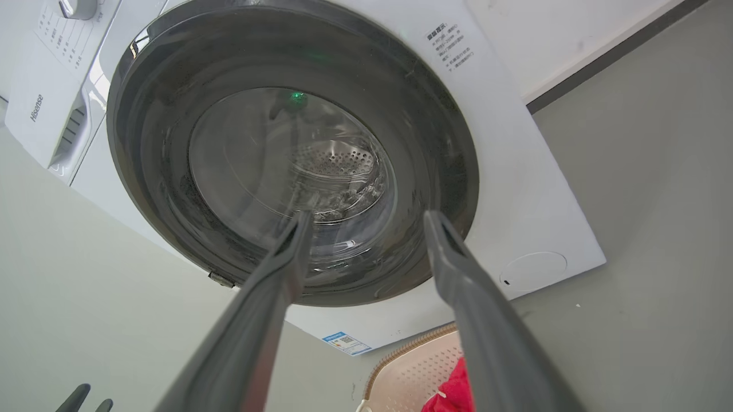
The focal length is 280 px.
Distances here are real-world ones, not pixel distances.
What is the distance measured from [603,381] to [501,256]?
0.233 meters

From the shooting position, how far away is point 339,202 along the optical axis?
19.56 inches

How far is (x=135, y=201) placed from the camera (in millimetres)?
420

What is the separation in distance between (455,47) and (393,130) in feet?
0.351

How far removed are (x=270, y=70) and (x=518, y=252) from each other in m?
0.466

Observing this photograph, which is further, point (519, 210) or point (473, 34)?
point (519, 210)

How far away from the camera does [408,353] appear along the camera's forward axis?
1.677 feet

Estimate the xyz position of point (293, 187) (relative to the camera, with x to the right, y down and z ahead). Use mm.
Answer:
(-122, -26, 484)

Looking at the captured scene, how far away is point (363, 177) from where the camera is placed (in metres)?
0.454

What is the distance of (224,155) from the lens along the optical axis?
420 mm

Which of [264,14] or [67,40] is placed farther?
[67,40]

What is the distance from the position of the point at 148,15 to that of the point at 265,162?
0.226 meters

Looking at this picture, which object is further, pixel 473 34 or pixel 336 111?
pixel 336 111

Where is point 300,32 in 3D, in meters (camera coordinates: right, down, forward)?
(-0.062, -0.165, 0.271)

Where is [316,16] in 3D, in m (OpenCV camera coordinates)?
(-0.045, -0.174, 0.261)

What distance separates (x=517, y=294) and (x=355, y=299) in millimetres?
320

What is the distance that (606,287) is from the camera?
479 mm

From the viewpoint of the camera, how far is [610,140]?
657 mm

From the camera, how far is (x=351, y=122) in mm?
384

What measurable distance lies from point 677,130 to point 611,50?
410mm

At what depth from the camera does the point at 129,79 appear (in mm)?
321
